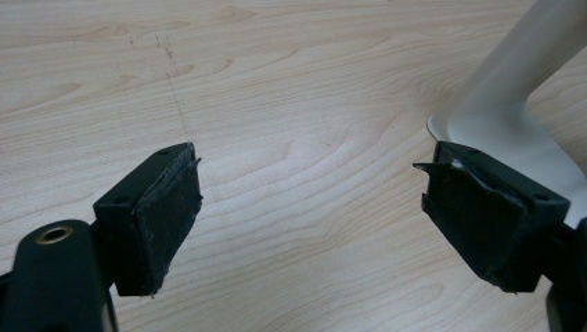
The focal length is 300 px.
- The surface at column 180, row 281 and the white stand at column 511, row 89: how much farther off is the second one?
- 7.0 centimeters behind.
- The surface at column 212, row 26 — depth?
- That's 27.7 centimeters.
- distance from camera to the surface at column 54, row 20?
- I'd say 24.5 centimeters.
